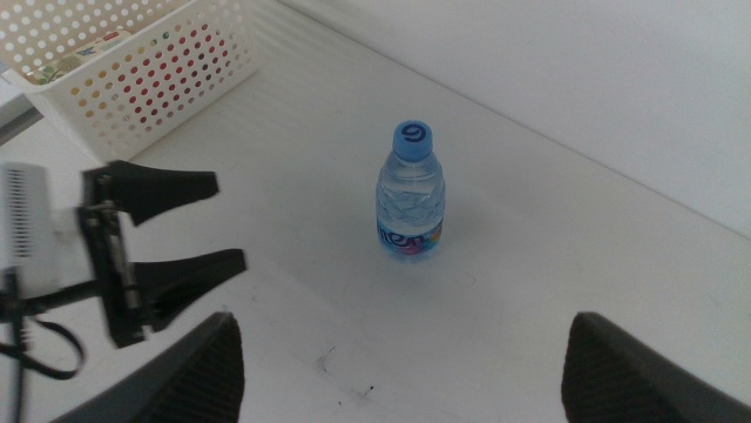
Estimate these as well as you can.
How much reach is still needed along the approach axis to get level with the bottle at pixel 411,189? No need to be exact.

33 cm

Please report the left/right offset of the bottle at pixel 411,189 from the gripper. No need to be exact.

2 cm to the right

